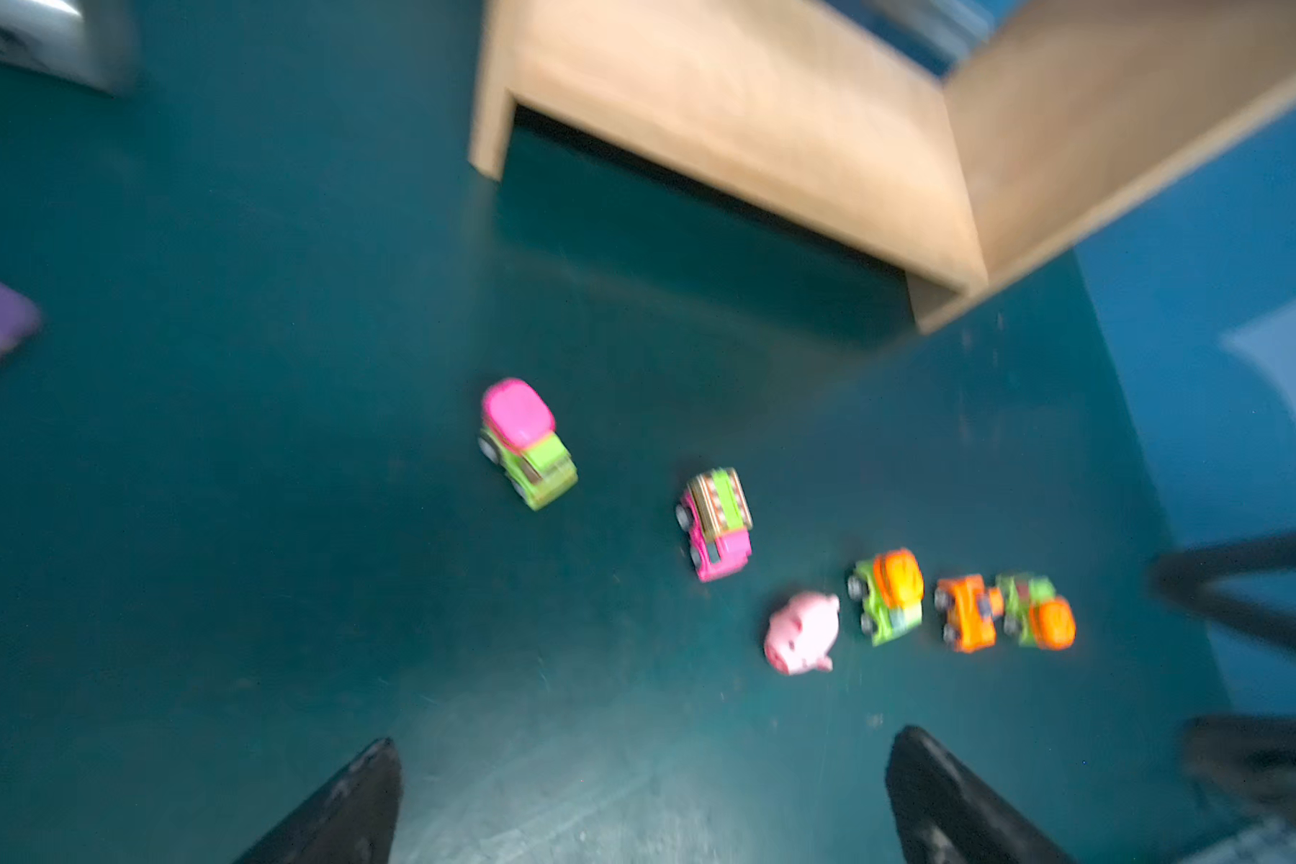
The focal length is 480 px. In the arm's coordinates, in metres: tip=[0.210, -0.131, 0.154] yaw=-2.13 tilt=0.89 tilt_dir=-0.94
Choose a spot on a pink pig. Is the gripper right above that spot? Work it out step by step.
Pink pig: pixel (804, 625)
Spot straight below the gripper: (500, 705)
Offset right in the picture ≈ 0.156 m
Offset up in the picture ≈ 0.034 m
Picture right, in the arm's axes = (cos(yaw), sin(yaw)) = (cos(-2.13), sin(-2.13)) = (-0.531, -0.848)
Picture up, in the arm's axes = (-sin(yaw), cos(yaw)) = (0.848, -0.531)
Move = offset right × picture right + offset up × picture up = 0.156 × (-0.531, -0.848) + 0.034 × (0.848, -0.531) = (-0.054, -0.150) m
Target = tip + move = (0.210, -0.131) + (-0.054, -0.150) = (0.156, -0.281) m
Length of the move = √((-0.054)² + (-0.150)²) = 0.159 m
Lined up (within 0.02 m)? 0.159 ≥ 0.02, so no
